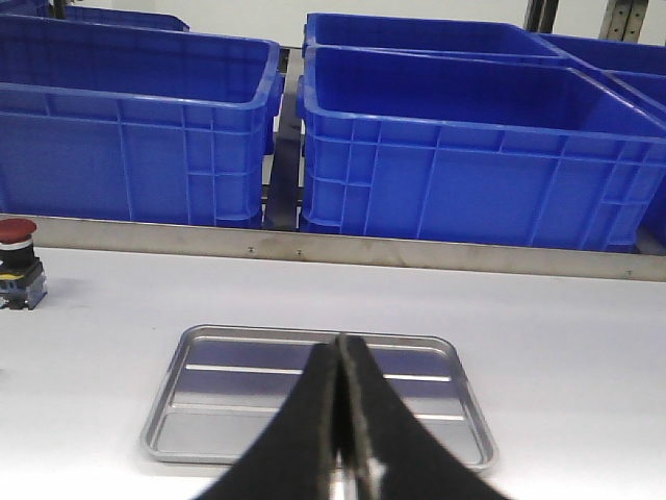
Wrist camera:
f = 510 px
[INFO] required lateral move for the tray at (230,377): Left
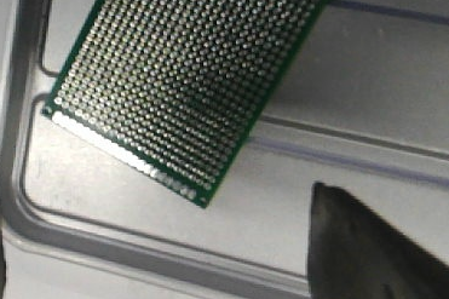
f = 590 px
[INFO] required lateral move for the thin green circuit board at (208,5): Right
